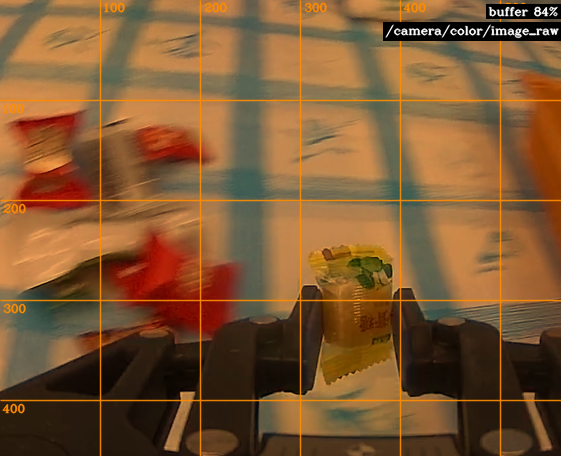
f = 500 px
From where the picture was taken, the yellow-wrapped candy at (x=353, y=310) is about 149 mm away.
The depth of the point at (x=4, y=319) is 254 mm.
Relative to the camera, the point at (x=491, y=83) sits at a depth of 489 mm.
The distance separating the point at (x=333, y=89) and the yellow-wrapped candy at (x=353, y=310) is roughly 322 mm.
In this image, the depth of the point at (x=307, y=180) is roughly 359 mm.
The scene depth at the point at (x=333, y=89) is 434 mm.
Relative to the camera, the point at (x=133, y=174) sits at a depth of 309 mm.
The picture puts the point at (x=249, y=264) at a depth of 307 mm.
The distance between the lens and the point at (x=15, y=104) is 362 mm.
